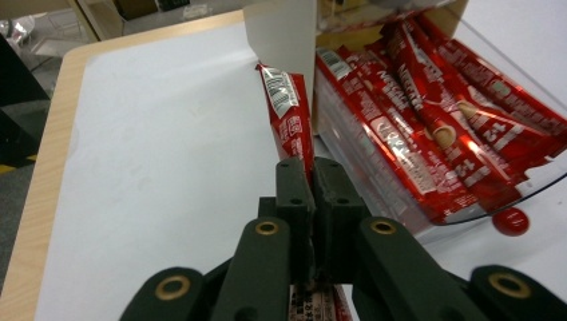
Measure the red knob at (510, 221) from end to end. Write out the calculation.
Physical span ≈ 1.6 cm
Opposite edges: (510, 207), (510, 236)
Span in the image = 236 - 207 = 29 px
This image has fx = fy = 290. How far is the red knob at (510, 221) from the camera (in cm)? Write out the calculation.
Depth = focal length · physical span / span in the image = 290 · 1.6 / 29 = 16.0 cm
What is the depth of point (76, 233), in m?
0.213
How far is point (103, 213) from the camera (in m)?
0.223
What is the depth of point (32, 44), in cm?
162.9
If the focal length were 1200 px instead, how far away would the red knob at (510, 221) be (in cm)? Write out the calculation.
Depth = focal length · physical span / span in the image = 1200 · 1.6 / 29 = 66.2 cm
